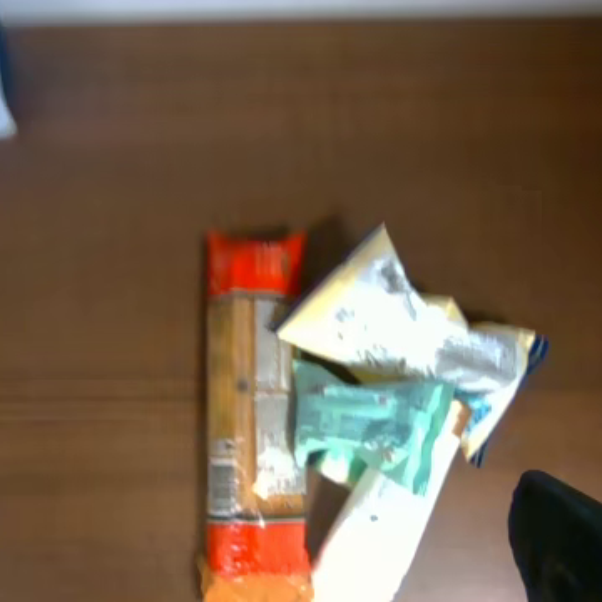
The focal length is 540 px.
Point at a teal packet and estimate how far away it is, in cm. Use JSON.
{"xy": [372, 425], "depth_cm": 40.0}
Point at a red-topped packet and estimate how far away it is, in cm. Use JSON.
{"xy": [256, 569], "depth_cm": 41.2}
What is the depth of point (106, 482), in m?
0.46
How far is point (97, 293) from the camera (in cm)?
50.7
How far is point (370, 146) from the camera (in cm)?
55.9
